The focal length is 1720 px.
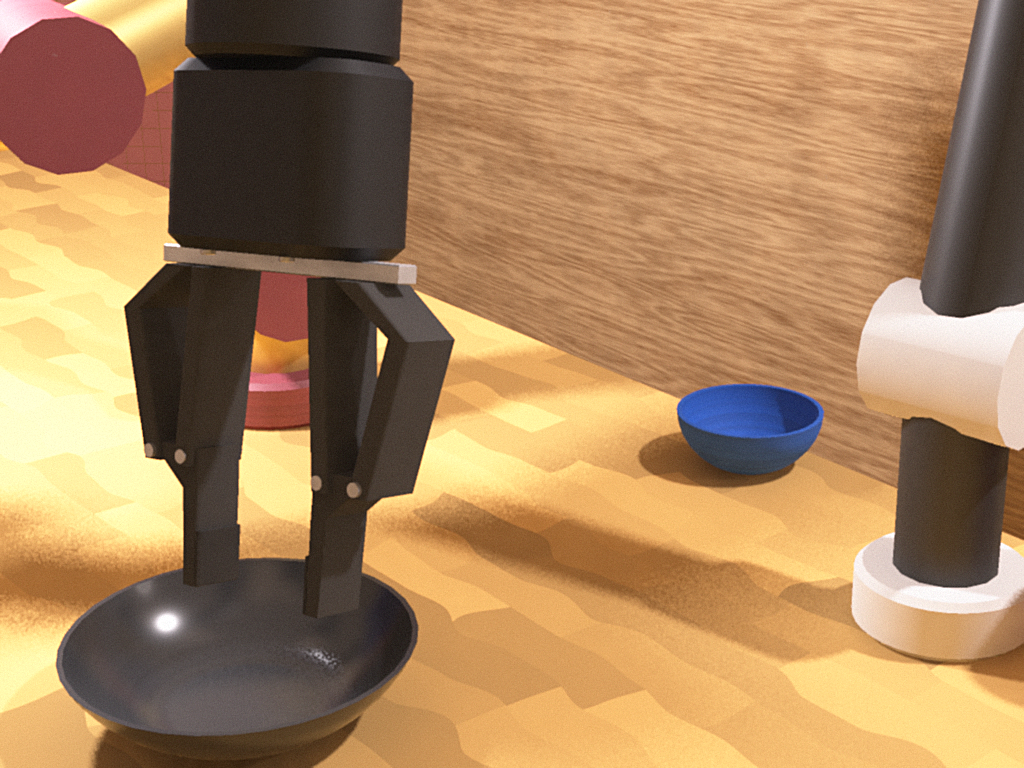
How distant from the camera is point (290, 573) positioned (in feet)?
3.066

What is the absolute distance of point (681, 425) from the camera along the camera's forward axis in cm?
113.1

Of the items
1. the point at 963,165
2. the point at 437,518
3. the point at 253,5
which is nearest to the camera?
the point at 253,5

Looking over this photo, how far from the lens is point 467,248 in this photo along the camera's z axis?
208.8 centimetres

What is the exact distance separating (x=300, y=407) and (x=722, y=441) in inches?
12.10

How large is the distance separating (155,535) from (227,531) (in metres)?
0.508

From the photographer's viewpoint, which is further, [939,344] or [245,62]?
[939,344]

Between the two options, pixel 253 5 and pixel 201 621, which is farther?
pixel 201 621

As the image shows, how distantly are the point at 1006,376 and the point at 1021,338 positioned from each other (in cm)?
2.1

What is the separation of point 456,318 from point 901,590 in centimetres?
62.0

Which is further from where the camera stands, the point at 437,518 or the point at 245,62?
the point at 437,518

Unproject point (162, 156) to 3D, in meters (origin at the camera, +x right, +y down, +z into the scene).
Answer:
(-0.733, -0.477, 3.601)

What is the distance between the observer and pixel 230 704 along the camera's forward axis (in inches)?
34.20

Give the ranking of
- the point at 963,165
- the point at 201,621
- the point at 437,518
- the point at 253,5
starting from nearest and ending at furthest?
the point at 253,5
the point at 963,165
the point at 201,621
the point at 437,518

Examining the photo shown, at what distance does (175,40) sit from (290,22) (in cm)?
54.3

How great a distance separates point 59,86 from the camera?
0.948 meters

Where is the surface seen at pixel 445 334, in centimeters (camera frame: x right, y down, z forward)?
(-2.0, -1.5, 52.0)

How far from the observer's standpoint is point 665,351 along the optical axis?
1.832 metres

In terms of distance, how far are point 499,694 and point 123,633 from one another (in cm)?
19.9

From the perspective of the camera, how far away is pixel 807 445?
111.6 centimetres

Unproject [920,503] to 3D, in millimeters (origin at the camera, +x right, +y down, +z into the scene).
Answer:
(214, 62, 898)

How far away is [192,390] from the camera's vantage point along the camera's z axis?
557mm

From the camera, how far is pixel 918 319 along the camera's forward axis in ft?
2.861
